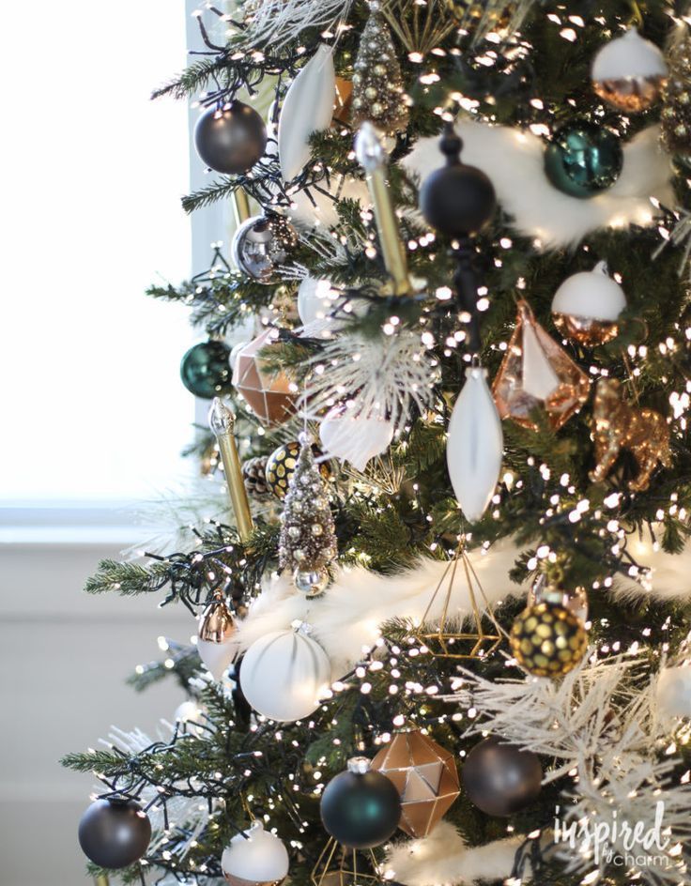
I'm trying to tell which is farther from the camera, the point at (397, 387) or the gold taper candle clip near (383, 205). the point at (397, 387)
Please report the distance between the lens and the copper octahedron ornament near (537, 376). about 1.44 meters
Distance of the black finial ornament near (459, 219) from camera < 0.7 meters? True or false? false
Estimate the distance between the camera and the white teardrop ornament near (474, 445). about 1.40 meters
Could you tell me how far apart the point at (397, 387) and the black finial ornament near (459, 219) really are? about 0.26 meters
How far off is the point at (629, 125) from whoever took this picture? about 1.56 meters
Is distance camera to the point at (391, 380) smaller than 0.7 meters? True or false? false
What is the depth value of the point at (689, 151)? about 1.42 meters
